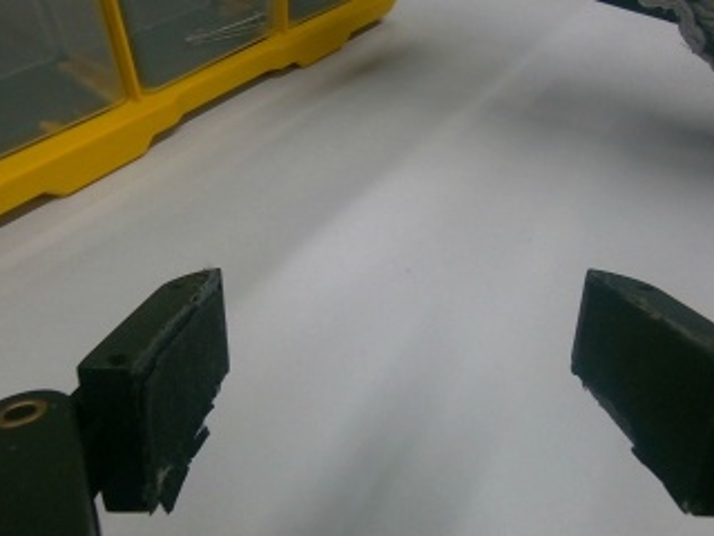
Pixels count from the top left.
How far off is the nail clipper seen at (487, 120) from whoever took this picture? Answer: Not found
